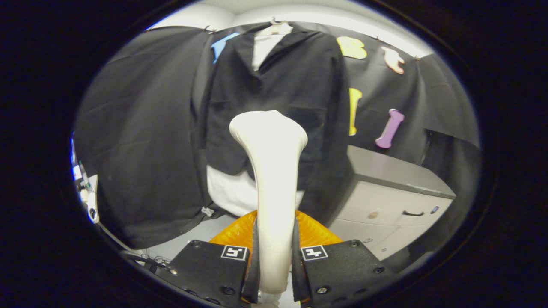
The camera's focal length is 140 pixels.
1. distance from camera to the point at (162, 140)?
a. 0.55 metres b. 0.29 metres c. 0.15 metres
a.
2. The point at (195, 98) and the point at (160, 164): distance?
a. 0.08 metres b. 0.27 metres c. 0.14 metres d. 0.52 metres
d.
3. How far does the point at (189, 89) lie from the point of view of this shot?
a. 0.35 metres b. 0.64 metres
b.
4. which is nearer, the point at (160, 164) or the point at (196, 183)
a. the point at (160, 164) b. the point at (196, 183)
a.
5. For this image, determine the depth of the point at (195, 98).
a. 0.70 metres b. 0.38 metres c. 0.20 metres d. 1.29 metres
a.
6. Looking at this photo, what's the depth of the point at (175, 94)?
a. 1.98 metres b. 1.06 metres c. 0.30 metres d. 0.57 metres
d.
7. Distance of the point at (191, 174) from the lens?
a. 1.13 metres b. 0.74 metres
b.
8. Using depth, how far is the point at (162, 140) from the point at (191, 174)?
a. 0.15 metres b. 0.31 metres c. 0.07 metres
b.
